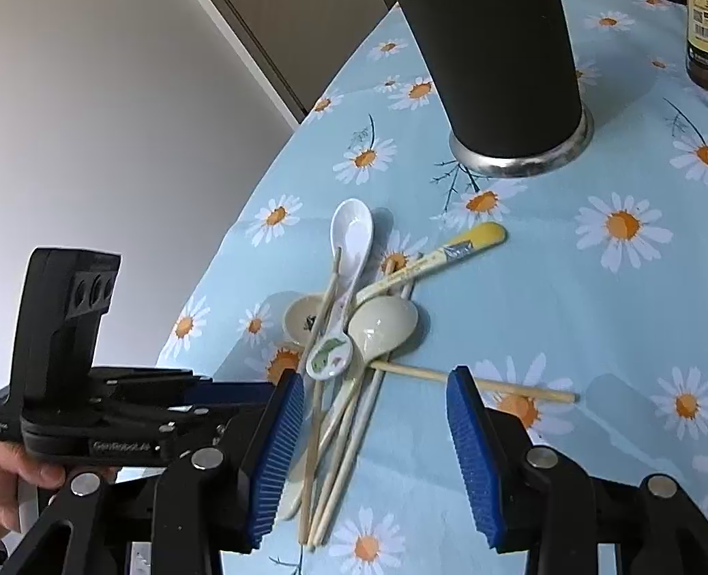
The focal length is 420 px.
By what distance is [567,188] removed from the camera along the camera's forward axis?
0.252 meters

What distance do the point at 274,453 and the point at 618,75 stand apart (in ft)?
1.284

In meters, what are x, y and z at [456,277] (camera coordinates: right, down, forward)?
(0.065, -0.006, 0.259)

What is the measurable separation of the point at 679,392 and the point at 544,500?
0.152 m

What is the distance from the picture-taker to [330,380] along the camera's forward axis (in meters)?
0.260

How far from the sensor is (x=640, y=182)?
225mm

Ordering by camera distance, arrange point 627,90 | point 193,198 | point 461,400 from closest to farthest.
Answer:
point 461,400
point 627,90
point 193,198

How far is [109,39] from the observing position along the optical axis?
1.080 meters

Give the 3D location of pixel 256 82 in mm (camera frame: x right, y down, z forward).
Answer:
(-433, -893, 1644)

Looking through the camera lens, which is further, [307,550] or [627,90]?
[627,90]

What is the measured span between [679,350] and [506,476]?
0.536ft

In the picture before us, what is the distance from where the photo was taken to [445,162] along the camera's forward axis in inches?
12.66

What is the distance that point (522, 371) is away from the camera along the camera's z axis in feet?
0.676

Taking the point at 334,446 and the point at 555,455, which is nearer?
the point at 555,455

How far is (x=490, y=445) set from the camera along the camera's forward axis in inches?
3.31

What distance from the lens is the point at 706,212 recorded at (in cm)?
18.9

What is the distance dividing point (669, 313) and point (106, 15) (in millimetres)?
1656
